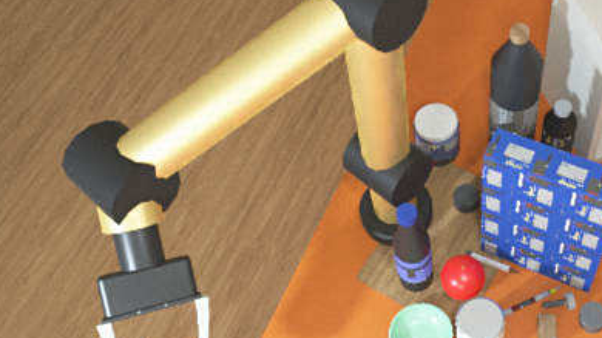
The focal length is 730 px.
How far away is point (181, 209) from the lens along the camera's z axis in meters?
2.21

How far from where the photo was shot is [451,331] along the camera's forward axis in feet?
3.79

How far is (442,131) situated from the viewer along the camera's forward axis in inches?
50.34

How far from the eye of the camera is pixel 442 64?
148.6 centimetres

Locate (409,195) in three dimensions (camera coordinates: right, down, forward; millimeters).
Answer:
(177, 43, 1169)

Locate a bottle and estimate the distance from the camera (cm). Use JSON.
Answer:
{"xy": [412, 250], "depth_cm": 110.9}

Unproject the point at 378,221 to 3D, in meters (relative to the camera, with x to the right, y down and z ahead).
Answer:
(0.139, 0.092, 1.280)

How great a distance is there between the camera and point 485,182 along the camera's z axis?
3.447ft

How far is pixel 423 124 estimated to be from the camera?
1295 mm

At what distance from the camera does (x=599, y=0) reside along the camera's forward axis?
1.09m

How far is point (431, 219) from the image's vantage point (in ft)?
4.23
